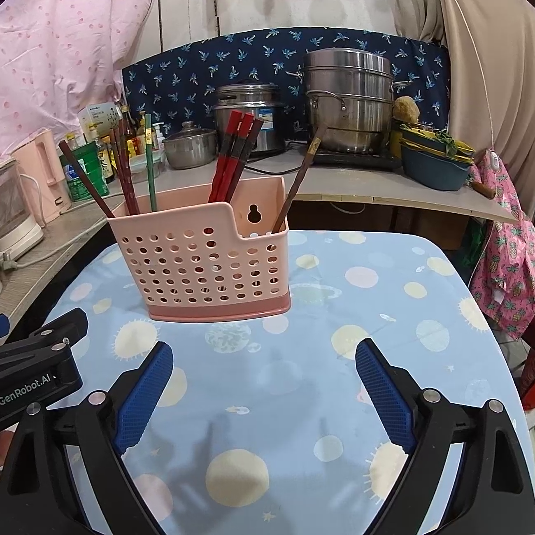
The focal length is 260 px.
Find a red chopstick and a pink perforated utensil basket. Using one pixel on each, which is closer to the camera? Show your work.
Red chopstick: pixel (235, 117), depth ≈ 16.9 cm
Pink perforated utensil basket: pixel (201, 261), depth ≈ 24.9 cm
Comparison: 16.9 < 24.9
Closer to the camera: red chopstick
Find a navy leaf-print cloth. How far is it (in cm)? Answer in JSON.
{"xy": [173, 84], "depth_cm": 83.0}
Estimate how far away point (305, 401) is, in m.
0.213
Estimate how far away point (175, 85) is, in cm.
83.5
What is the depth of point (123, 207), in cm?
25.5
